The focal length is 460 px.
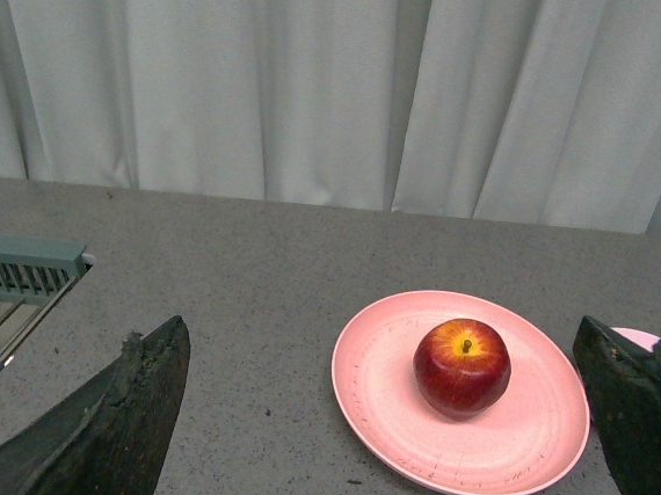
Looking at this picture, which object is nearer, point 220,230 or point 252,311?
point 252,311

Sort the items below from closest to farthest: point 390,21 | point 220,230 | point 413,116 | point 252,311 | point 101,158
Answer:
point 252,311, point 390,21, point 413,116, point 220,230, point 101,158

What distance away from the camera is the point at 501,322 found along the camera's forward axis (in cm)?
49.5

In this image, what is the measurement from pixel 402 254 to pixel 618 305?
27.4 centimetres

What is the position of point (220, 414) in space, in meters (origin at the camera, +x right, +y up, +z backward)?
(-0.097, -0.148, -0.409)

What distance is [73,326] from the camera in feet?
1.635

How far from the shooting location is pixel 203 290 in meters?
0.556

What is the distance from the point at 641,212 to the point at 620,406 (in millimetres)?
745

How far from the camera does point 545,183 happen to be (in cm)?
67.7

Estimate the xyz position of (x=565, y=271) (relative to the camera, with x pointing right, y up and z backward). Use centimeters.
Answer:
(31.8, -3.3, -62.1)

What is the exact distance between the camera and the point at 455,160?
67.9 centimetres

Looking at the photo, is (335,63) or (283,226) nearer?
(335,63)

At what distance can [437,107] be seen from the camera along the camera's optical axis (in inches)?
24.39

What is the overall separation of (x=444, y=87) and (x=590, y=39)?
182 millimetres

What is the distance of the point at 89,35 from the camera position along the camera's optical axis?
2.093 ft

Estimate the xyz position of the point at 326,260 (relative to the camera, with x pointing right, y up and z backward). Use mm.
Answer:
(-5, -17, -618)

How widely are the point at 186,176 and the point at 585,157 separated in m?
0.602

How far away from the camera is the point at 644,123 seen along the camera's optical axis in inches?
24.24

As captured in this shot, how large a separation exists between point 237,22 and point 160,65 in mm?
130

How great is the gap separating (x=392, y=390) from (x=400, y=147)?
14.71 inches

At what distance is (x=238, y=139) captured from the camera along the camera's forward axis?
0.693 metres

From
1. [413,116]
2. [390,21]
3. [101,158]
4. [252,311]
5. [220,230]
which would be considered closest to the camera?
[252,311]
